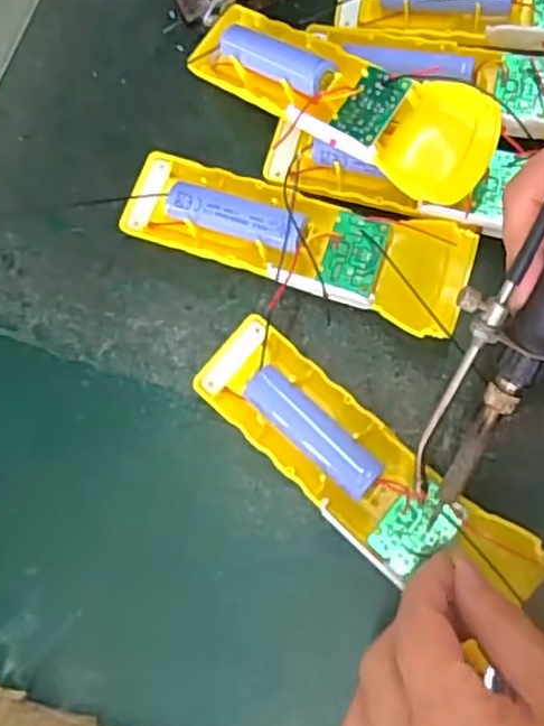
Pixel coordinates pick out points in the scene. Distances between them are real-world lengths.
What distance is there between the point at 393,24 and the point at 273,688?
1.003 ft

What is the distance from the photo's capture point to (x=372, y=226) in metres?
0.314

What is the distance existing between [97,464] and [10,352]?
6.8 centimetres

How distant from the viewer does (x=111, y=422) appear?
35.3 cm

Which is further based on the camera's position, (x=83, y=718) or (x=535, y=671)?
(x=83, y=718)

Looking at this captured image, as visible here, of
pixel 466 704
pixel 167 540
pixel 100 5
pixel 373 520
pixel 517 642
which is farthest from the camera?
pixel 100 5

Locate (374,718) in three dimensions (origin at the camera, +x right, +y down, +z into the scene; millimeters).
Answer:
(34, 108, 253)

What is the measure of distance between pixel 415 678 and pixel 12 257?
260 millimetres

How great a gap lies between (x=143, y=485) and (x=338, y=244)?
13.7 centimetres

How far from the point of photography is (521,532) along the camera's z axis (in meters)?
0.292

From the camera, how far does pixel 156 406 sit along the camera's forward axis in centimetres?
34.9

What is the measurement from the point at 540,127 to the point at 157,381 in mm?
212

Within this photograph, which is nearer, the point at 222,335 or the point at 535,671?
the point at 535,671

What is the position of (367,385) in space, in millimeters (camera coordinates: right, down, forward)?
(45, 8, 334)

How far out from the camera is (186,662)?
33.7 cm

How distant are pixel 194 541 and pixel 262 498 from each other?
0.114 feet

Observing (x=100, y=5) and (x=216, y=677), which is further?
(x=100, y=5)

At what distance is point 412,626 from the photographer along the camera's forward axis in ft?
0.820

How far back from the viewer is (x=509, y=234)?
240 millimetres

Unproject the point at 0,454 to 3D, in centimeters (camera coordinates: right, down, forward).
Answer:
(-12.0, 3.6, 36.0)

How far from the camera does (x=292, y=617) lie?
13.02 inches

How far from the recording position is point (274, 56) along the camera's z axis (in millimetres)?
313

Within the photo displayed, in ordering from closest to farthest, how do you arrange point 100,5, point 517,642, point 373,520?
point 517,642 < point 373,520 < point 100,5
